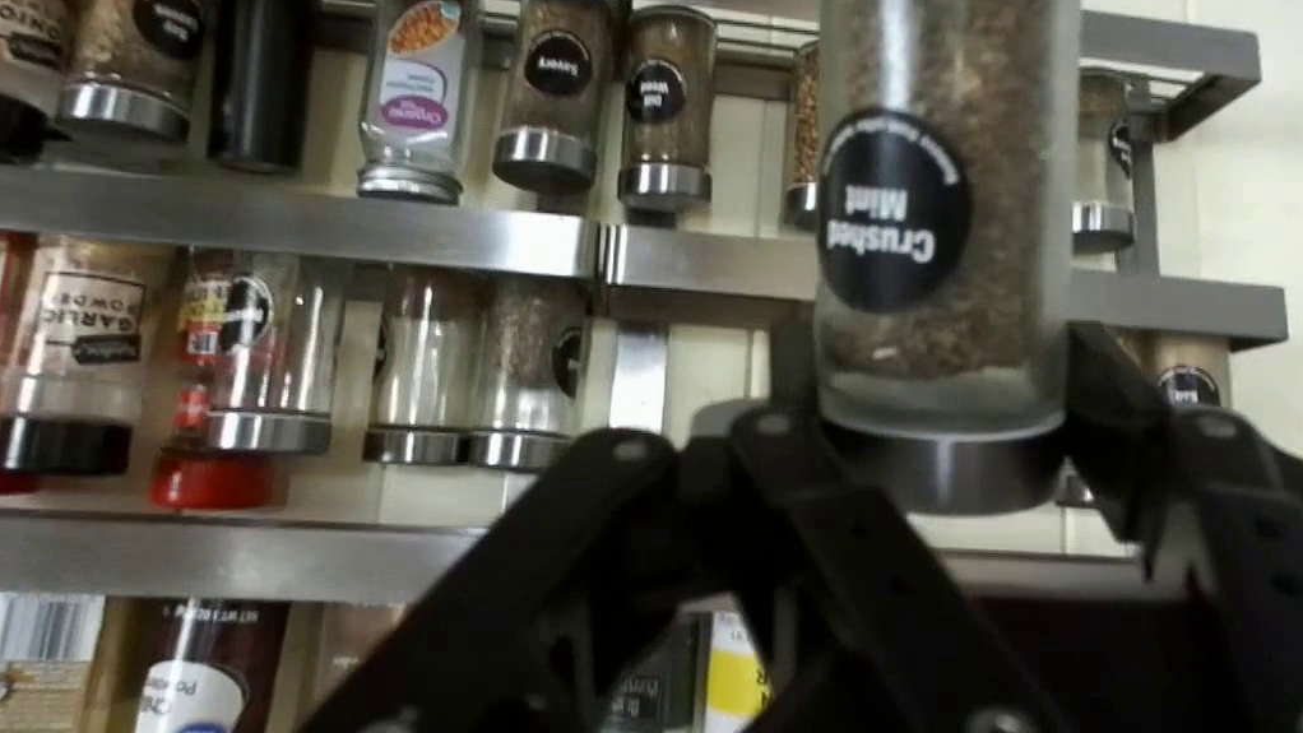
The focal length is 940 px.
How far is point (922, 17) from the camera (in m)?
0.139
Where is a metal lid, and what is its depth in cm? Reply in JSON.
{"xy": [659, 186], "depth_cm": 41.6}
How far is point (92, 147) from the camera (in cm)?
38.6
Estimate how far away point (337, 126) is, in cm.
44.0
